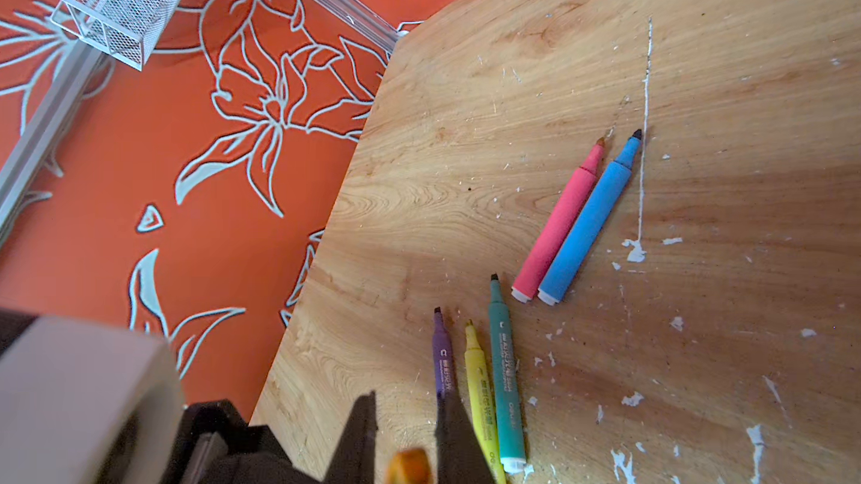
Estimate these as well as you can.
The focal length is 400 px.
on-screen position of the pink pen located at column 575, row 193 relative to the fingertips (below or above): above
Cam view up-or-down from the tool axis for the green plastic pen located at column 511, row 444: down
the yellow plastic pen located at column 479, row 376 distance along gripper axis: 139 mm
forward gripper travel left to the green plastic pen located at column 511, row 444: 91 mm
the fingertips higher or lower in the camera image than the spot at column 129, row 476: higher
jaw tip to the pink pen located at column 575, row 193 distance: 229 mm
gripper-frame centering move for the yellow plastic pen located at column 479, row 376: right 54 mm, down 160 mm
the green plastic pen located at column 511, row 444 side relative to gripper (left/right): right
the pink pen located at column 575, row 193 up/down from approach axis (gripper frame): down 47 mm
